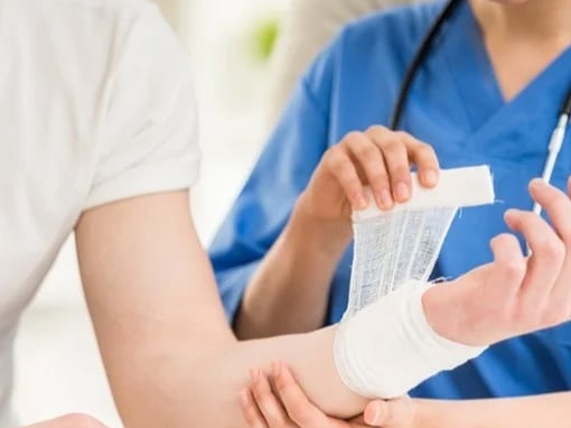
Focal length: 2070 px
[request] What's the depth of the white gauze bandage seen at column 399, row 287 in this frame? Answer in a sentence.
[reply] The range from the camera to the white gauze bandage seen at column 399, row 287 is 162.5cm.
